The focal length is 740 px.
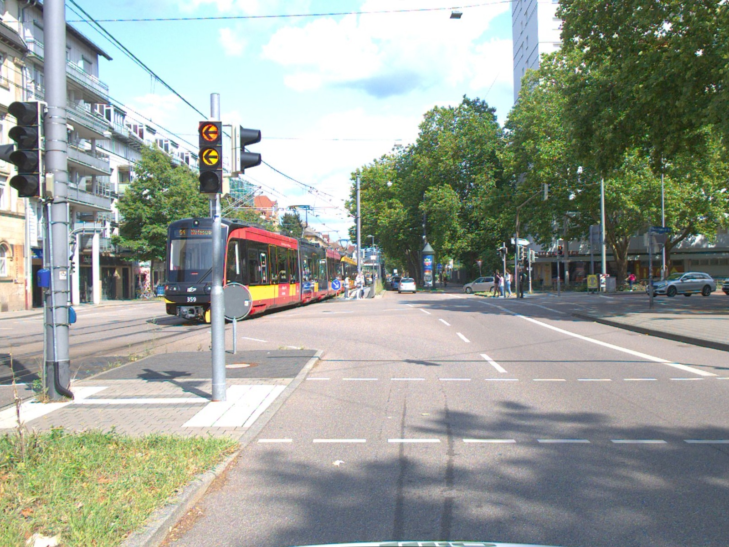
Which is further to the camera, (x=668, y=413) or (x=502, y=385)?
(x=502, y=385)

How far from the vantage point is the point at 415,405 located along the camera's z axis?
8.50 meters

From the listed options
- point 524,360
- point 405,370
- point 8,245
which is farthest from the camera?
point 8,245

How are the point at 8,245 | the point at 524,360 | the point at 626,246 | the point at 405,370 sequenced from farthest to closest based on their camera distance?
the point at 626,246 → the point at 8,245 → the point at 524,360 → the point at 405,370

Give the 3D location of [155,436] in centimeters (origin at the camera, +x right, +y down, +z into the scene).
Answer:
(-183, 137, 657)

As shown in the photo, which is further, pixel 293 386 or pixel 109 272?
pixel 109 272

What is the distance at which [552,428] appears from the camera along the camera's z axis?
730 cm

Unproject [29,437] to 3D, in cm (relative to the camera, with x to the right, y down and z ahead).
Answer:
(-312, 146, 702)

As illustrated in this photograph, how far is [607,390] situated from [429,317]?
58.0ft

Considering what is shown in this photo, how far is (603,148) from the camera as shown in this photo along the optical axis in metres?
34.4

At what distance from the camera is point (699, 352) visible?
14.2m

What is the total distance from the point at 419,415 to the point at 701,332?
479 inches

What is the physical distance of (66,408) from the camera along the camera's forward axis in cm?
859

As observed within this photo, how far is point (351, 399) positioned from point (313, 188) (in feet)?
135

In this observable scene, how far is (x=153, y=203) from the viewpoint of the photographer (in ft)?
218

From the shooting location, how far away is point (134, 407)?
28.4 feet

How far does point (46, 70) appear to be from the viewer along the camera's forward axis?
8.97 metres

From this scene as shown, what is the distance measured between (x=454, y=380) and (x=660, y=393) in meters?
2.81

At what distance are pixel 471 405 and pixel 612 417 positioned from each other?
1591 mm

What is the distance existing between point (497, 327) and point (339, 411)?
14.7 metres

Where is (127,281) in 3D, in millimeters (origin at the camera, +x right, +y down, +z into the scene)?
(-24157, 710, 76384)

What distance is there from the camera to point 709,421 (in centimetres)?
753

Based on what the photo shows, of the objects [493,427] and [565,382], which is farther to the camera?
[565,382]
